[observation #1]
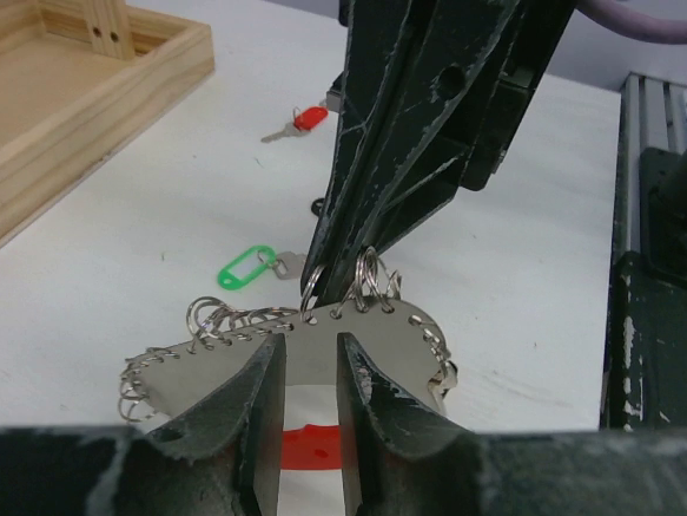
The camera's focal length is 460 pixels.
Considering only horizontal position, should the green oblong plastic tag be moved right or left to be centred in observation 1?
Right.

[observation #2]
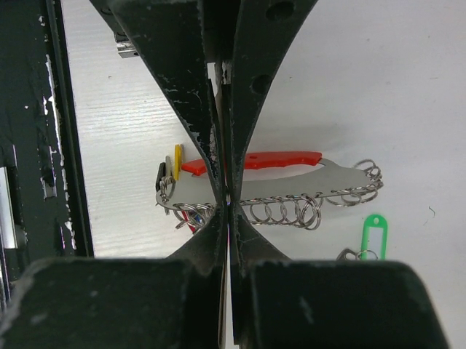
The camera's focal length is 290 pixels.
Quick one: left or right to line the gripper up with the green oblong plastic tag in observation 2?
Right.

